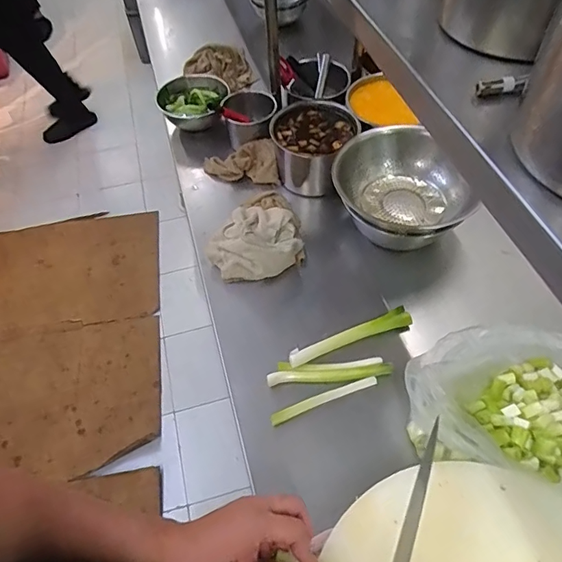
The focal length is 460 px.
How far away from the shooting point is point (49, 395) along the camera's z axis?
1.627 meters

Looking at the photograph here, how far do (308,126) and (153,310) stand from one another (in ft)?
3.717

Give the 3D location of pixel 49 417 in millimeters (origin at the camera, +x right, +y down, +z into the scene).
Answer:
(-797, 468, 1581)

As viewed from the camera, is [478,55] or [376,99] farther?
[376,99]

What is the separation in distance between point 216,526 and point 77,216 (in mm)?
2058

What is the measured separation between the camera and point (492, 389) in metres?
0.640

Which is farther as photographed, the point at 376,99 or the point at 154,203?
the point at 154,203

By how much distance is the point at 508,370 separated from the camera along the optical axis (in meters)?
0.673

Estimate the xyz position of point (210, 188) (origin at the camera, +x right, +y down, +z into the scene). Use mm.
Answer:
(-154, -203, 1006)

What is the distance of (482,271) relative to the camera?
819 millimetres

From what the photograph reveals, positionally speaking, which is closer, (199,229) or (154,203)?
(199,229)

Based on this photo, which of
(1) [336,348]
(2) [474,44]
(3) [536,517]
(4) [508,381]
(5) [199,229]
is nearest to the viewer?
(2) [474,44]

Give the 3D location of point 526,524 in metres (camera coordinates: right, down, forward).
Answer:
(0.269, 0.268, 0.505)

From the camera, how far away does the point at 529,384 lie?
67.1 centimetres

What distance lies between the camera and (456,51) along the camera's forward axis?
42.0cm

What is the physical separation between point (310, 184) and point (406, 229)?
10.88 inches

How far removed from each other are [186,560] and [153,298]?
4.911ft

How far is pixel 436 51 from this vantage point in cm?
43.5

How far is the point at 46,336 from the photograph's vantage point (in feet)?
5.766

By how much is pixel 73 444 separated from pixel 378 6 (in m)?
1.600

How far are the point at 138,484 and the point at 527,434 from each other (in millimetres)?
1229

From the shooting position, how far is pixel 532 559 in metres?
0.490

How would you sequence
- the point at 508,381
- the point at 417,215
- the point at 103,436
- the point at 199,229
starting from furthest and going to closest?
the point at 103,436 → the point at 199,229 → the point at 417,215 → the point at 508,381
